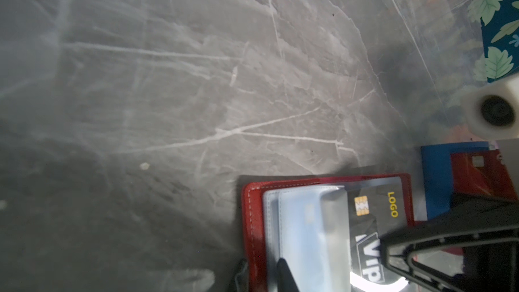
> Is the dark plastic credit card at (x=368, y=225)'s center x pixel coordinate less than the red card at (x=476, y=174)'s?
Yes
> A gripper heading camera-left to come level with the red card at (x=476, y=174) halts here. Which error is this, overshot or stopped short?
Overshot
